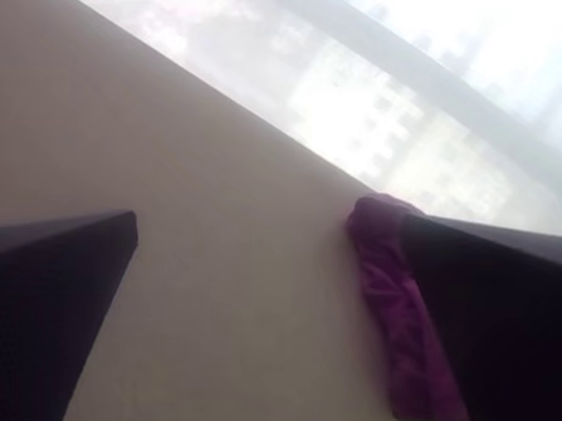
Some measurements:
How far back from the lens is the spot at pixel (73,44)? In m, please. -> 0.43 metres.
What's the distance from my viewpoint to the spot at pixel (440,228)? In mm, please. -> 91 millimetres.
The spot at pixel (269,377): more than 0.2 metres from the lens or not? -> Yep.
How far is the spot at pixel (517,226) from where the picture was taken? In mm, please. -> 711 millimetres.
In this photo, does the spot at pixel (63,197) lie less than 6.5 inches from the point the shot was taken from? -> Nope.
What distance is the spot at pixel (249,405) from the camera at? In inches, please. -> 9 inches.
